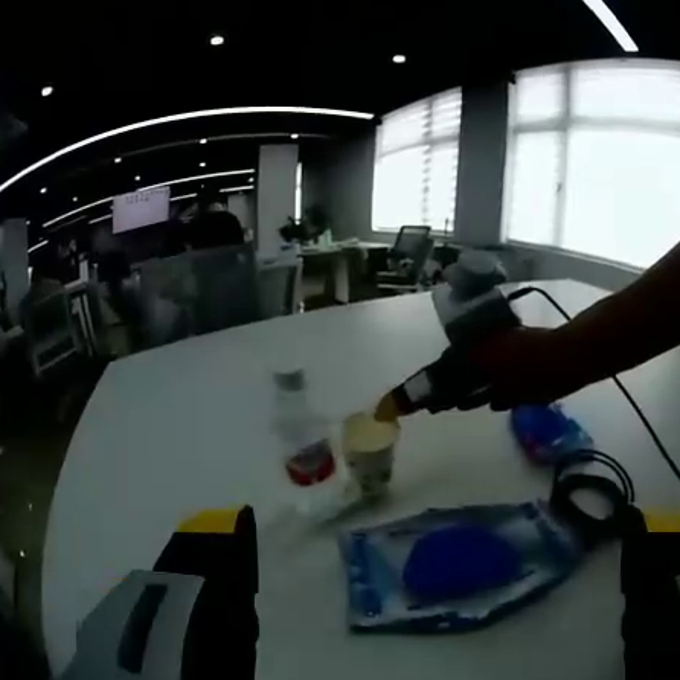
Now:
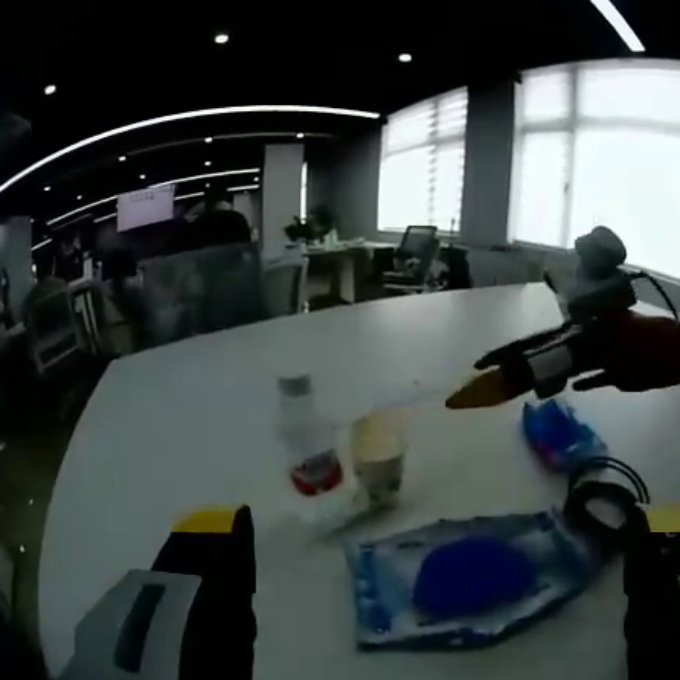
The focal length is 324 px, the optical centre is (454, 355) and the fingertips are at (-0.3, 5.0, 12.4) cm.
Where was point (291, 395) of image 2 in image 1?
[287, 390]
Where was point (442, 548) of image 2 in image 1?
[431, 535]
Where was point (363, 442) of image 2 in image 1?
[354, 433]
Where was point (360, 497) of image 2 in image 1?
[352, 488]
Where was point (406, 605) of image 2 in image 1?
[396, 590]
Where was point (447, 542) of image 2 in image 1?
[436, 530]
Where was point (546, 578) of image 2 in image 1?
[531, 565]
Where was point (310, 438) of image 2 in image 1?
[304, 430]
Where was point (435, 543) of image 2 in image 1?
[424, 531]
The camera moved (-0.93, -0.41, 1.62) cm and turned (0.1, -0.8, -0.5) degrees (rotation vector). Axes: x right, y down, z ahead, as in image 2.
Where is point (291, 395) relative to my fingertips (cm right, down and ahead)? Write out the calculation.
Match in image 1: (287, 390)
Lens distortion: too large to triangulate
Depth ≈ 23.5 cm
Right of the camera ≈ -13.0 cm
Down from the camera ≈ 3.2 cm
Offset = (right, down, depth) − fingertips = (-13.0, 3.2, 23.5) − (-0.3, 5.0, 12.4) = (-12.7, -1.8, 11.1) cm
Between the fingers? no
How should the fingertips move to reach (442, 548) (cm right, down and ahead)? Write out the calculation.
Match in image 1: (431, 535)
Lens distortion: too large to triangulate
Depth ≈ 26.5 cm
Right of the camera ≈ -1.1 cm
Down from the camera ≈ 18.0 cm
Offset = (right, down, depth) − fingertips = (-1.1, 18.0, 26.5) − (-0.3, 5.0, 12.4) = (-0.8, 13.0, 14.1) cm
Between the fingers? no
